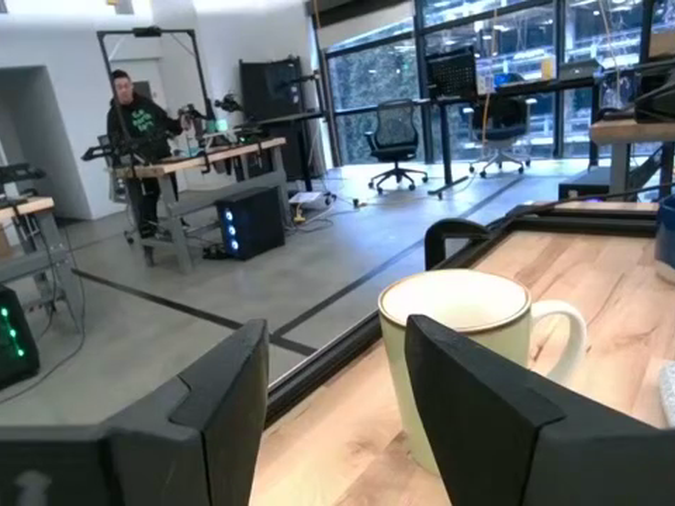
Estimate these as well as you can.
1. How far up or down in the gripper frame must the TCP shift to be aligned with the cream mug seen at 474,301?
down by 6.7 centimetres
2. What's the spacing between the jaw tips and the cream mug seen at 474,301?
20.1 centimetres
